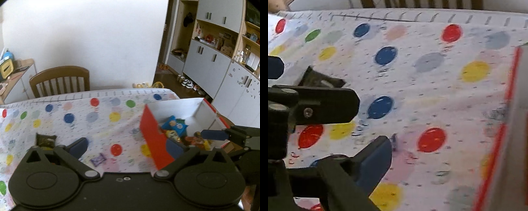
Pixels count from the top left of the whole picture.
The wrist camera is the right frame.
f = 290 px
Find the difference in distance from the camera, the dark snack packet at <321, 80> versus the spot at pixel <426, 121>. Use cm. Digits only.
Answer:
8.0
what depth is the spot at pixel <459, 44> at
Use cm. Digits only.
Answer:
50.4
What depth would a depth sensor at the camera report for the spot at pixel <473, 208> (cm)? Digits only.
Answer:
30.4
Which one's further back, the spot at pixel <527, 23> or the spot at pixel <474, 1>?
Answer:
spot at pixel <474, 1>
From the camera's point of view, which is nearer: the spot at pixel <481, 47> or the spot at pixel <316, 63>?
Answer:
spot at pixel <481, 47>
